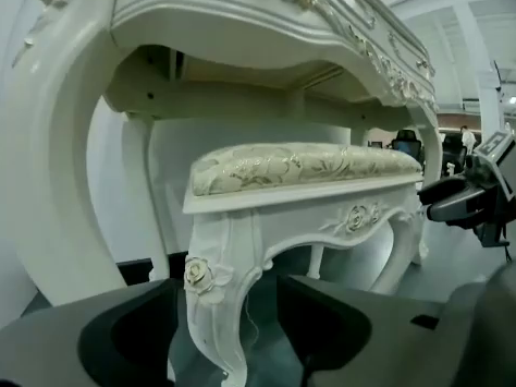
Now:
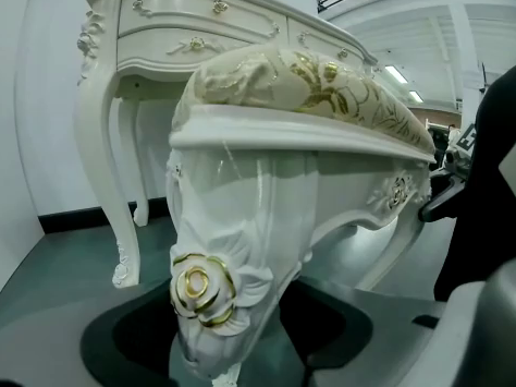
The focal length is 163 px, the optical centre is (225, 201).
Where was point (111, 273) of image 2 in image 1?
hidden
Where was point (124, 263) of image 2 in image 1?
hidden
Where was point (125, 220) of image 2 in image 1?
hidden
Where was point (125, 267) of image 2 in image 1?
hidden
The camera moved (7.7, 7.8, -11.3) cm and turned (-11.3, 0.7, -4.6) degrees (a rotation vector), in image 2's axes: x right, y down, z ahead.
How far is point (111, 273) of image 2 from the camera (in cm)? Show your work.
In image 1: hidden, so can't triangulate
Depth by eye ≈ 47.4 cm
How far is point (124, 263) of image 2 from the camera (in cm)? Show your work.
In image 1: hidden, so can't triangulate
Depth by eye ≈ 38.4 cm
